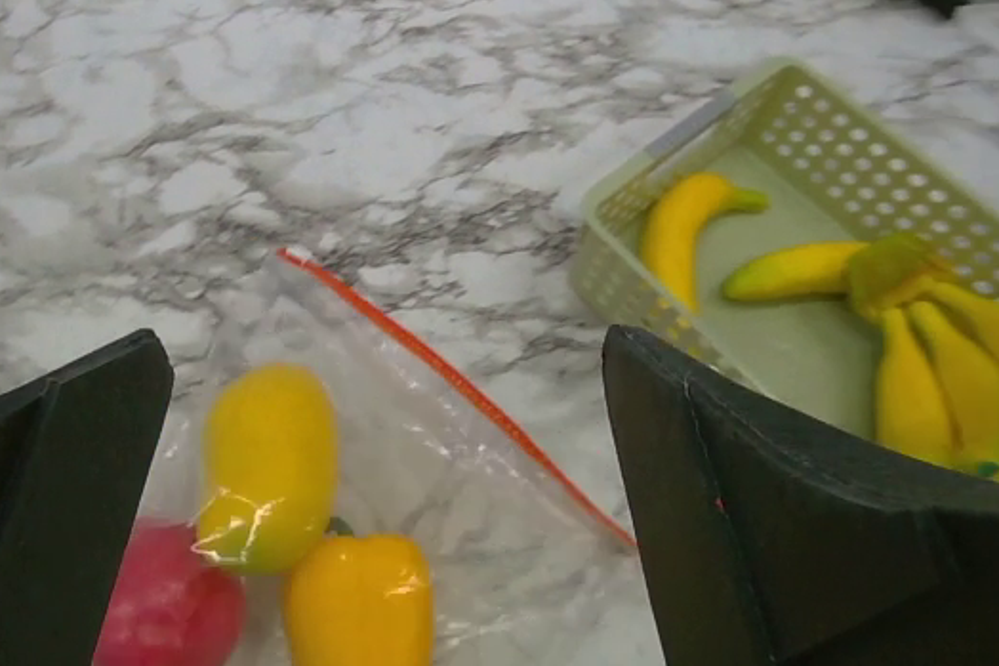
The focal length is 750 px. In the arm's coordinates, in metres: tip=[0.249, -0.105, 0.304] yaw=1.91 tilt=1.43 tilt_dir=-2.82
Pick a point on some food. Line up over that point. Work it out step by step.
Food: pixel (271, 430)
Spot straight below the gripper: (361, 552)
Gap right in the picture ≈ -0.044 m
Gap up in the picture ≈ 0.052 m
Picture right, in the arm's axes = (cos(yaw), sin(yaw)) = (cos(1.91), sin(1.91)) = (-0.333, 0.943)
Picture up, in the arm's axes = (-sin(yaw), cos(yaw)) = (-0.943, -0.333)
Move = gap right * picture right + gap up * picture up = -0.044 * (-0.333, 0.943) + 0.052 * (-0.943, -0.333) = (-0.034, -0.059) m
New position = tip + move = (0.249, -0.105) + (-0.034, -0.059) = (0.215, -0.164) m
Length of the move = sqrt((-0.034)^2 + (-0.059)^2) = 0.068 m
Lined up before the move (within 0.02 m)? 0.068 >= 0.02, so no
